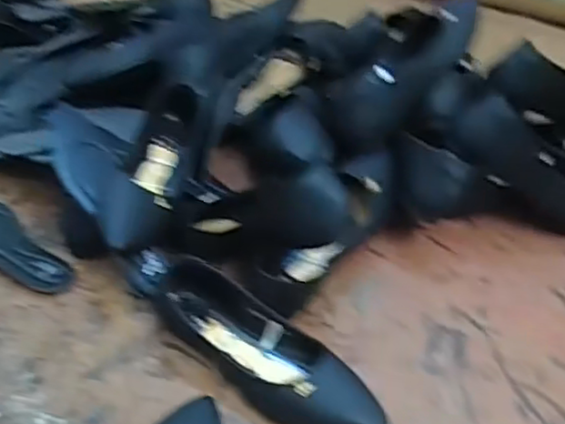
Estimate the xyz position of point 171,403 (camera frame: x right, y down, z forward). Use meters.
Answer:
(-0.103, 0.176, 0.577)

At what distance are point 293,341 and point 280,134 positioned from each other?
8.42 inches

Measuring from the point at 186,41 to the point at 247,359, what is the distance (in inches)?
17.86

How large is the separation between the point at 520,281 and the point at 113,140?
0.462 metres

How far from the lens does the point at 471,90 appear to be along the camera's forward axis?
0.796m

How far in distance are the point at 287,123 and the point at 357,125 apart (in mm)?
91

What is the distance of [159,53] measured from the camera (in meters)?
0.842

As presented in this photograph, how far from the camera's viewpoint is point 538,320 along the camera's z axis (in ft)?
2.238

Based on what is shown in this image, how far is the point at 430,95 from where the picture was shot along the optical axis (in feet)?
2.639

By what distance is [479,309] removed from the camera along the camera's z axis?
0.684 metres

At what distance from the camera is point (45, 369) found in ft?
1.953

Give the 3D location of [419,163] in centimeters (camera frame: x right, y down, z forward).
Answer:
(13.8, -4.8, 71.7)

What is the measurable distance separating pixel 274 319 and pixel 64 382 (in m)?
0.209

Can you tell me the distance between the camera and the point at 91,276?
27.23 inches

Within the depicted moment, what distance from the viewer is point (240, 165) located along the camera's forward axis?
911 millimetres

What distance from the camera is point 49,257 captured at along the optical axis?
0.714 meters

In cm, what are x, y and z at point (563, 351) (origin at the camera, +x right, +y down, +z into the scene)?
(26.3, 13.6, 65.8)
